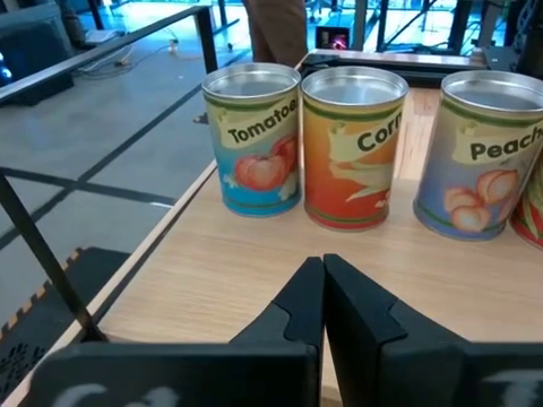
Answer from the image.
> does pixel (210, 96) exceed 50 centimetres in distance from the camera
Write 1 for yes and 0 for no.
0
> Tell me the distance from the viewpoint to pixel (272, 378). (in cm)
~3.6 centimetres
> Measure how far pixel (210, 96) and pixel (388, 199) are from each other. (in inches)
~5.7 inches
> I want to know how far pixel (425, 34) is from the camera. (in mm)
~2974 millimetres
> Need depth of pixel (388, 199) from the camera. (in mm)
~269 millimetres
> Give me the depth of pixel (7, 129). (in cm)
~251.0 centimetres
